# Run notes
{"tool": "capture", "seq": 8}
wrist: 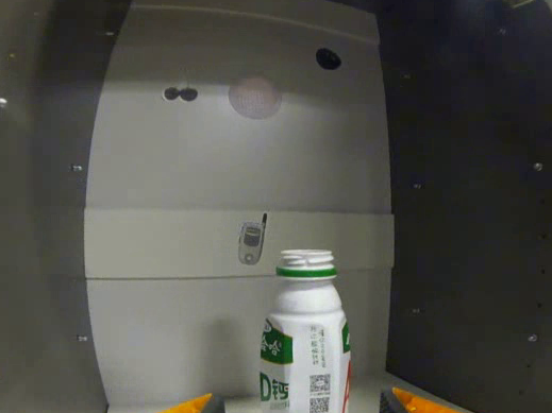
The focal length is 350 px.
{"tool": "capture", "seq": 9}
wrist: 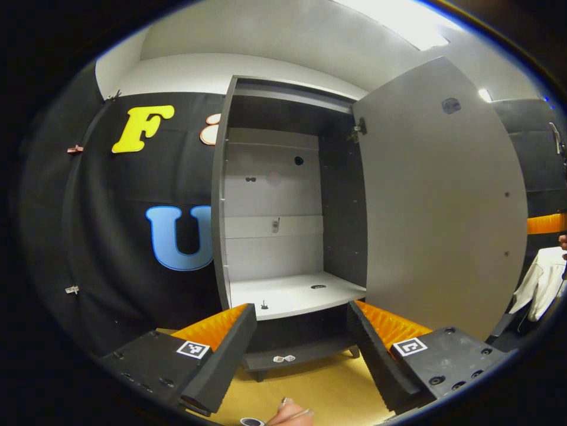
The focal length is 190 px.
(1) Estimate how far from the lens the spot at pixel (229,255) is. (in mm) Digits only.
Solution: 599
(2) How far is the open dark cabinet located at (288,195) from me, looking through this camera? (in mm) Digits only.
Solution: 681
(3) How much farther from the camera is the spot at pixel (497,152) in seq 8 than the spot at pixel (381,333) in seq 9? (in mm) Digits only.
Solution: 181
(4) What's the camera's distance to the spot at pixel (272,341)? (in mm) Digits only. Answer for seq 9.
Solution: 463
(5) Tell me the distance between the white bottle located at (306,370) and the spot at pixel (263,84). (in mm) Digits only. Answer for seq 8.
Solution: 345
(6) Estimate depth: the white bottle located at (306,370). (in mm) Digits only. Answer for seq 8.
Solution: 190
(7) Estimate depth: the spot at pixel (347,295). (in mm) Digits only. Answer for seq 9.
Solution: 428
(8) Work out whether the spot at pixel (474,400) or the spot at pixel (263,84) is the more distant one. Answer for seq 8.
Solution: spot at pixel (263,84)
